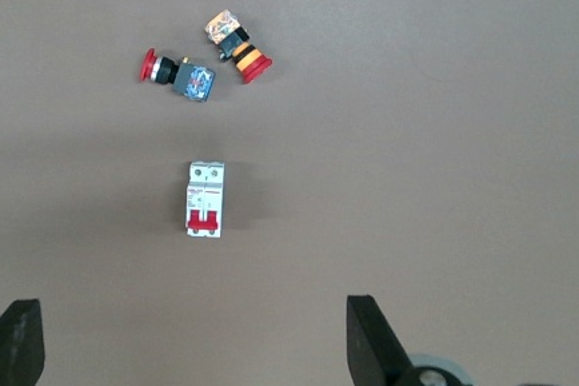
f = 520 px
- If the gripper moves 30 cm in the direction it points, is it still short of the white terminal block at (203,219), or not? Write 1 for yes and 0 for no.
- 1
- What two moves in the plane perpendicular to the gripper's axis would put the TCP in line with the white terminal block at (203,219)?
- 1.1 cm to the left and 8.6 cm down
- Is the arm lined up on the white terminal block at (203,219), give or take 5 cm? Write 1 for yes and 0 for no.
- 0
